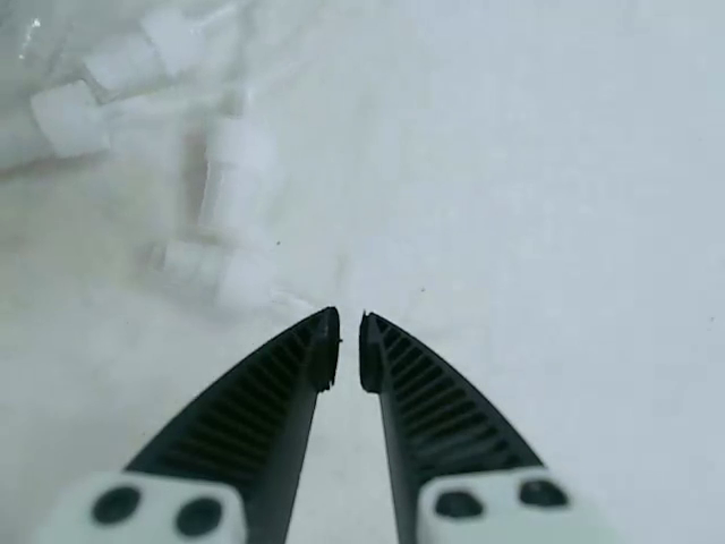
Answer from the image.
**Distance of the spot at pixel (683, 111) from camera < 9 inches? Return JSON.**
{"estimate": false}

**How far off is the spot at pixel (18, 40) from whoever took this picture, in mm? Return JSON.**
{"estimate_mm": 185}

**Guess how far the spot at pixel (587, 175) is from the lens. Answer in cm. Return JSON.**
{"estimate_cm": 25.7}

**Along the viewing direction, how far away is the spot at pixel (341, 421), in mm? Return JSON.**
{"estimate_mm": 216}

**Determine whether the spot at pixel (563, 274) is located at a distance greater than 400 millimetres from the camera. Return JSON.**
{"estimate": false}

